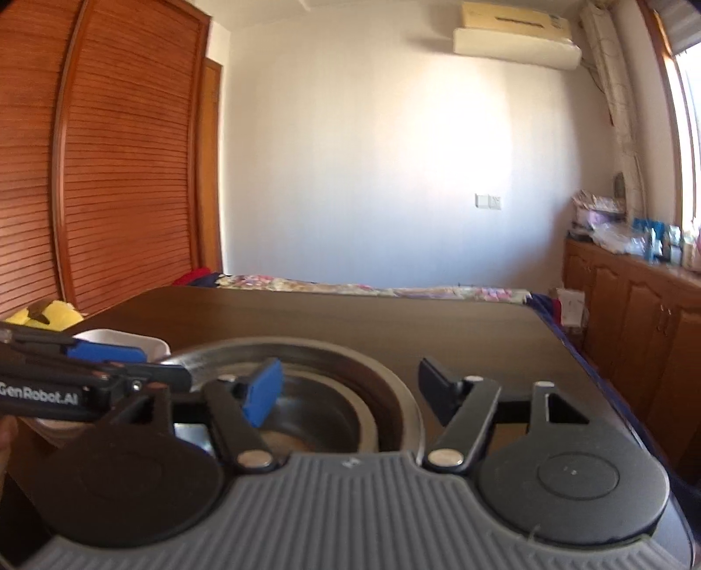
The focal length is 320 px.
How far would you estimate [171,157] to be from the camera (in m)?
1.047

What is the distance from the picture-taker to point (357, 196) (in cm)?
196.8

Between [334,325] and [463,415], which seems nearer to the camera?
[463,415]

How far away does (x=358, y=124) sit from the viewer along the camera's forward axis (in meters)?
1.848

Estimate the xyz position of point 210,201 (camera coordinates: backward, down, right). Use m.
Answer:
(-2.042, -0.616, -1.037)

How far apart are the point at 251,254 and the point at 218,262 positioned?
0.263 metres

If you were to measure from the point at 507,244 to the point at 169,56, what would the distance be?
207.6cm

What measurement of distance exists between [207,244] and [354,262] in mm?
1049

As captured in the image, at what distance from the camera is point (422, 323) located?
359mm

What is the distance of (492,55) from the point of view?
1.496 meters

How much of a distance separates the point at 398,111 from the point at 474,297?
1299 mm

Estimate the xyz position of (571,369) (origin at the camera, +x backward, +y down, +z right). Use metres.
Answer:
(-0.248, 0.078, 0.205)

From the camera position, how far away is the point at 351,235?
2.039 meters

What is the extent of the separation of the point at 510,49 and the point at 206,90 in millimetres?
2049

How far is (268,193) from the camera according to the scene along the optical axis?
6.822 feet

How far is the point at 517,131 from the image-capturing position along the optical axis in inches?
64.71

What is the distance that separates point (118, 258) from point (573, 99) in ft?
8.489

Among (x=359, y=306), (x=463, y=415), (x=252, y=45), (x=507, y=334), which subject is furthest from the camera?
(x=252, y=45)

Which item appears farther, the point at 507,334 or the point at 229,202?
the point at 229,202

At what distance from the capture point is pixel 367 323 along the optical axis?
1.192ft

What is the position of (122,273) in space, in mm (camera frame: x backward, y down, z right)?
(-876, -50, -803)

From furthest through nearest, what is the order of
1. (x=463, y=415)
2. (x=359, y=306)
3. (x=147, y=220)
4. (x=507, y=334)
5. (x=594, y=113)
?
(x=594, y=113) > (x=147, y=220) > (x=359, y=306) > (x=507, y=334) > (x=463, y=415)

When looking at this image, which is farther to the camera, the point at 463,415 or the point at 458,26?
the point at 458,26
